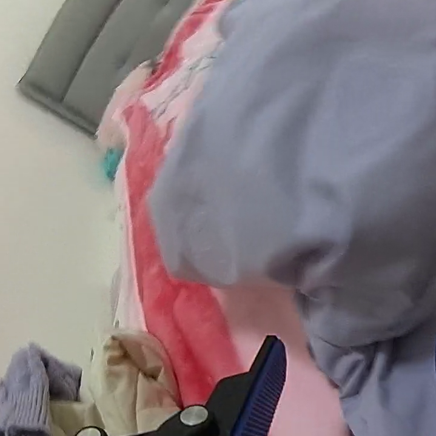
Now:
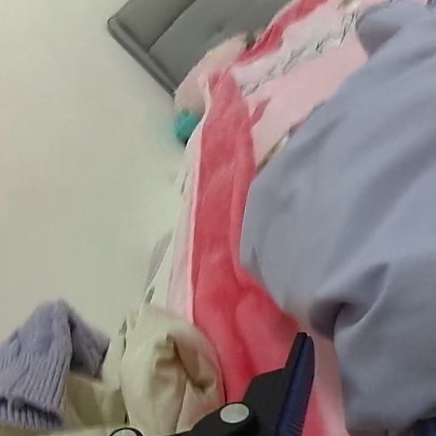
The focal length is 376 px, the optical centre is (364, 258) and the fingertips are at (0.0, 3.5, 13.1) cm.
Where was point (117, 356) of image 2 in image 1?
[89, 377]
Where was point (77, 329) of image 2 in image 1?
[50, 364]
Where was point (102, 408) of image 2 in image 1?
[84, 423]
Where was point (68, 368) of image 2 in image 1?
[48, 395]
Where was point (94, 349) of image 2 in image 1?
[69, 377]
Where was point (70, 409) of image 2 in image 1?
[55, 427]
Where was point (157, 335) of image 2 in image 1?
[106, 339]
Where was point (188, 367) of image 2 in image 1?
[136, 360]
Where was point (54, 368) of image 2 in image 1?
[36, 397]
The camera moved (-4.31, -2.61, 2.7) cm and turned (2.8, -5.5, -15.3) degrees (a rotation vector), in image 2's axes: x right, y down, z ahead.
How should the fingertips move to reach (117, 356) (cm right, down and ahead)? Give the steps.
In image 1: (89, 377)
Lens distortion: too large to triangulate
Estimated depth ≈ 25.8 cm
Right of the camera ≈ -20.9 cm
Down from the camera ≈ 8.3 cm
Offset = (right, down, depth) - fingertips = (-20.9, 8.3, 25.8) - (0.0, 3.5, 13.1) = (-20.9, 4.8, 12.7) cm
Is that point where the fingertips would close? no
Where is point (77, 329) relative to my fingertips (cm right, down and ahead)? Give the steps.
In image 1: (50, 364)
Lens distortion: too large to triangulate
Estimated depth ≈ 23.5 cm
Right of the camera ≈ -23.4 cm
Down from the camera ≈ 5.8 cm
Offset = (right, down, depth) - fingertips = (-23.4, 5.8, 23.5) - (0.0, 3.5, 13.1) = (-23.4, 2.3, 10.4) cm
Is that point where the fingertips would close? no
